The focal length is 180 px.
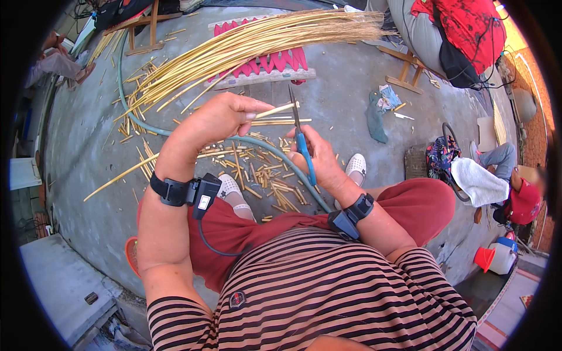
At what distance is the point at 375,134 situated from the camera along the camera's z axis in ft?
2.390

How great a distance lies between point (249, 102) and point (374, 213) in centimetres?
28.7

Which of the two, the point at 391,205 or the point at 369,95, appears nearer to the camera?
the point at 391,205

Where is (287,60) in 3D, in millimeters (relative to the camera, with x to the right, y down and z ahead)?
(5, -296, 397)

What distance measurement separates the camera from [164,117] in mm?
645

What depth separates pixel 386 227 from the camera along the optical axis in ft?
0.965

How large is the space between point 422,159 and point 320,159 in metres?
0.623

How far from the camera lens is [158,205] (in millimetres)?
194

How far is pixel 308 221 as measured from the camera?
368mm

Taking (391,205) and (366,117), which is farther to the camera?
(366,117)

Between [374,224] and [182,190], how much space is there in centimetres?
32.5

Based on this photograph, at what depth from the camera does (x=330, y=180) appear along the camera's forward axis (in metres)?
0.303

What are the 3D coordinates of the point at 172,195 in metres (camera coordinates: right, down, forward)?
(-0.148, 0.027, 0.203)

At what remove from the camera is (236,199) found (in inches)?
25.47

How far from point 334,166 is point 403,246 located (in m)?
0.217

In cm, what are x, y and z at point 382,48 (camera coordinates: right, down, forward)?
(54.7, -71.3, 71.2)

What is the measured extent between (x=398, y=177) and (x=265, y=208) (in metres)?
0.660

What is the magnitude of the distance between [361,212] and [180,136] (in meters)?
0.314

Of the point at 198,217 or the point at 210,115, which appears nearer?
the point at 210,115

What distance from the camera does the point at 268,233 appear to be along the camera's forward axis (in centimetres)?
35.6

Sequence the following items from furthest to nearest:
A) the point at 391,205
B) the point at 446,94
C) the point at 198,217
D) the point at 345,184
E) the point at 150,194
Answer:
the point at 446,94, the point at 391,205, the point at 345,184, the point at 198,217, the point at 150,194

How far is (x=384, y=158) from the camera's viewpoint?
762mm

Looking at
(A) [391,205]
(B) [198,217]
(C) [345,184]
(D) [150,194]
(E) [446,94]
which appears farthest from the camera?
(E) [446,94]
